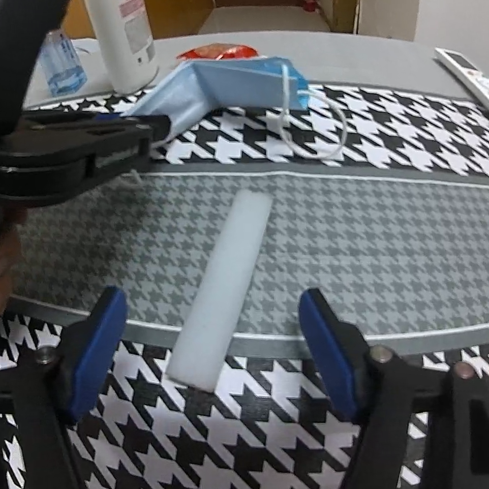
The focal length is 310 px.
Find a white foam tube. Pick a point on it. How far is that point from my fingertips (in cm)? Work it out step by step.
Where the fingertips would meet: pixel (215, 297), depth ≈ 12.9 cm
White foam tube: pixel (201, 346), depth ≈ 12.5 cm
Ahead = object depth - fingertip depth = 12.5 - 12.9 = -0.4 cm
Right of the fingertips ≈ -0.6 cm
Down from the fingertips ≈ 2.1 cm
Distance = √(ahead² + right² + down²) = √((-0.4)² + (-0.6)² + 2.1²) = 2.2 cm
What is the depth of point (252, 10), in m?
2.95
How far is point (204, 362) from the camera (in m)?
0.12
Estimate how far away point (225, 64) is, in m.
0.22
